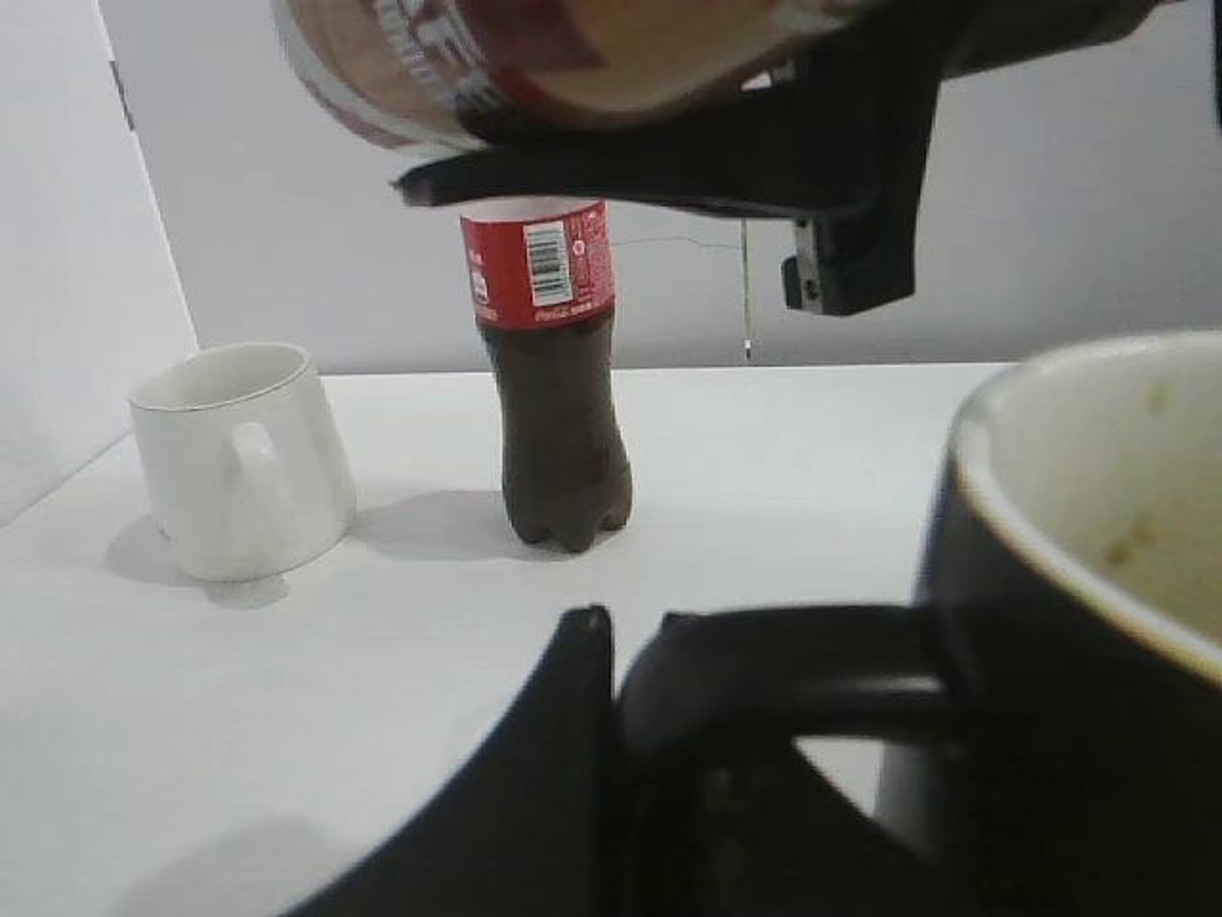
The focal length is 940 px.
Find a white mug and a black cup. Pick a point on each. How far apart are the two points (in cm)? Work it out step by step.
White mug: at (243, 459), depth ≈ 41.5 cm
Black cup: at (1041, 692), depth ≈ 7.1 cm
Offset in the image plane ≈ 19.4 cm
Depth offset = 41.5 - 7.1 = 34.4 cm
Straight-line distance = √(offset in the image plane² + depth offset²) = √(19.4² + 34.4²) = 39.5 cm
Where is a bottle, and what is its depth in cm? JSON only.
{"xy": [537, 249], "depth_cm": 37.2}
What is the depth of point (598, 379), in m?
0.41
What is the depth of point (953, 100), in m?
0.56
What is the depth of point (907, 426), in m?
0.52
